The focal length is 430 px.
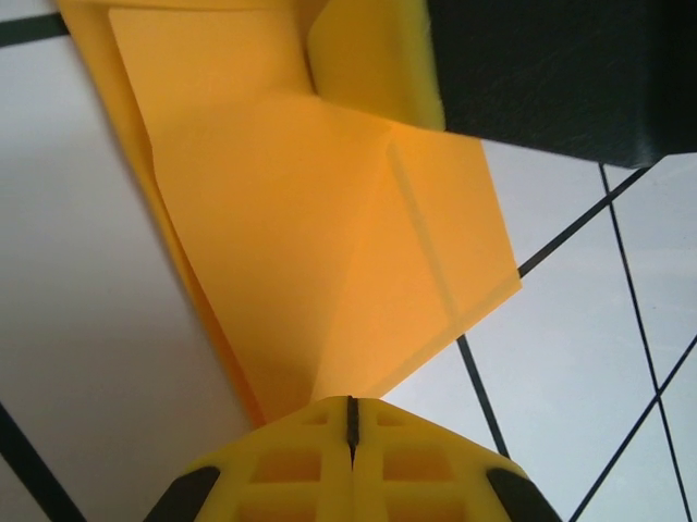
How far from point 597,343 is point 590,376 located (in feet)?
0.045

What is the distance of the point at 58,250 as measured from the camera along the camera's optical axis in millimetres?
76

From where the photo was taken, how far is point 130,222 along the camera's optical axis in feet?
0.269

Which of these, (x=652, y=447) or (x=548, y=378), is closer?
(x=548, y=378)

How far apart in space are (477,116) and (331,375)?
0.067 m

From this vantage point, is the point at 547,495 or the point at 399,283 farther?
the point at 547,495

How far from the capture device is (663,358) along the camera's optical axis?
0.204 metres

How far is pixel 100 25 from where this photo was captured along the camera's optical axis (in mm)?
79

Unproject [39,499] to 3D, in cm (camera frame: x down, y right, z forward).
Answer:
(4.1, -5.4, 7.5)

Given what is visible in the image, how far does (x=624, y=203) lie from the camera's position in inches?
7.22

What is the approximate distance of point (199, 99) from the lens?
0.089m

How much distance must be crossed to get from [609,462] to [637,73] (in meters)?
0.174

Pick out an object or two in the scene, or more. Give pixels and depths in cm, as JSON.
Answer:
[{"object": "paper", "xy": [305, 239], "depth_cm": 10.2}]

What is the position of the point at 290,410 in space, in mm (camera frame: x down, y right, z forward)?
(34, -13, 100)

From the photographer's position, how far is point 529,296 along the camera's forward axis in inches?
5.83

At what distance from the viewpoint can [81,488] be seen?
78 millimetres

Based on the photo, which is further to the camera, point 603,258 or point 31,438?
point 603,258

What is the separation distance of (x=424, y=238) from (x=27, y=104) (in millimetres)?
93
